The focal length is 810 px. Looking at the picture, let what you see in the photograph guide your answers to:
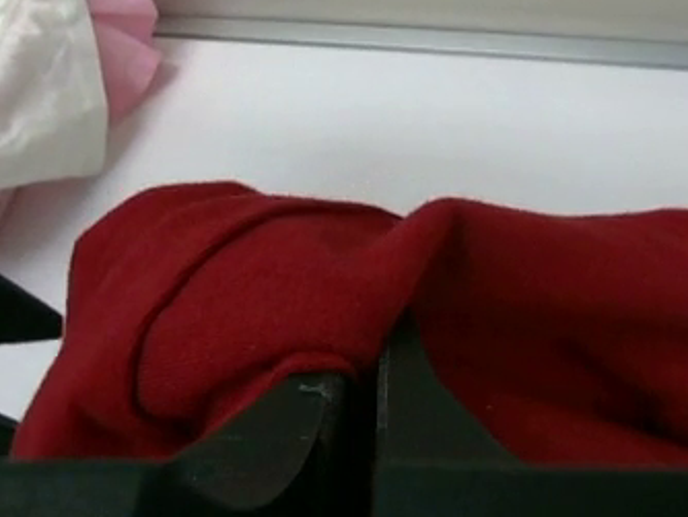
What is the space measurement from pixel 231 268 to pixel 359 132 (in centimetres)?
53.9

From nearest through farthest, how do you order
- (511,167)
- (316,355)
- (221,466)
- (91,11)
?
(221,466) → (316,355) → (511,167) → (91,11)

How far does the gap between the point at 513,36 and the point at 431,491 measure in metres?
0.671

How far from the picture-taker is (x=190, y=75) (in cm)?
74.0

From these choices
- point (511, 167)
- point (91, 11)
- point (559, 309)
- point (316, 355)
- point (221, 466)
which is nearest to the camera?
point (221, 466)

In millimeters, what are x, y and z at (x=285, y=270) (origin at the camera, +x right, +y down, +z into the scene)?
(-9, 2, 126)

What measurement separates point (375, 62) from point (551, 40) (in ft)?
0.488

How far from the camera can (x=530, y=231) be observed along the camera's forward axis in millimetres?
144

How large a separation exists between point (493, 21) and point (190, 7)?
0.984ft

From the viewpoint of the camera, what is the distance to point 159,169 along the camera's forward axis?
2.287ft

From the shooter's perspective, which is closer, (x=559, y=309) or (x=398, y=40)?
(x=559, y=309)

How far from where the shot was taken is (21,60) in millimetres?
648

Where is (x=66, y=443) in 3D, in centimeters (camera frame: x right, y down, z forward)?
(-4.1, 2.8, 12.6)

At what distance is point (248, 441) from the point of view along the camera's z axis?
0.086 meters

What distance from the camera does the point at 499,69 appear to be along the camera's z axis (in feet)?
2.126

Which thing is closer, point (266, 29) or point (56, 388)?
point (56, 388)

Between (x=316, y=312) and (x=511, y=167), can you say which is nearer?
(x=316, y=312)

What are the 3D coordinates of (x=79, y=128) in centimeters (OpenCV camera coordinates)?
(-21.5, -10.6, 67.2)

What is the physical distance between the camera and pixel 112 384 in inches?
4.81

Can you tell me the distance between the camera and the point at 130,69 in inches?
28.12

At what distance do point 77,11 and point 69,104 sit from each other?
0.253 feet

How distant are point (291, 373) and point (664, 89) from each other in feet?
1.852

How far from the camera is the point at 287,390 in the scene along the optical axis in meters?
0.103
